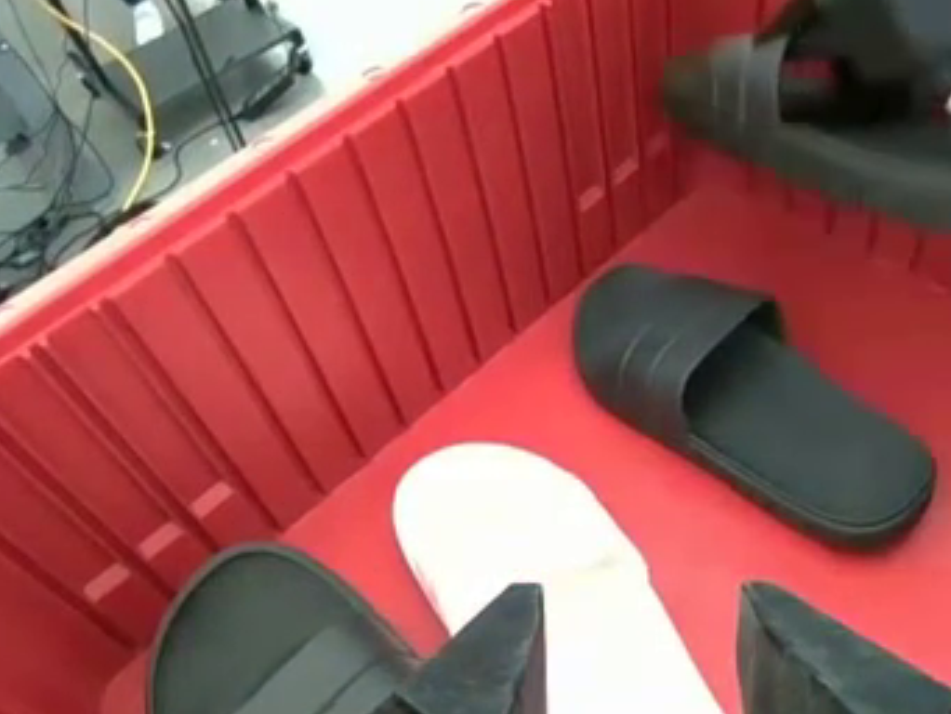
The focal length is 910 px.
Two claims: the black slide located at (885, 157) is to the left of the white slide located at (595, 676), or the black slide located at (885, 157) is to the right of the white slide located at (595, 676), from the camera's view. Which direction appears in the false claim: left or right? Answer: Left.
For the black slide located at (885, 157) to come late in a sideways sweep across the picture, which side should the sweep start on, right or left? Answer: Left.
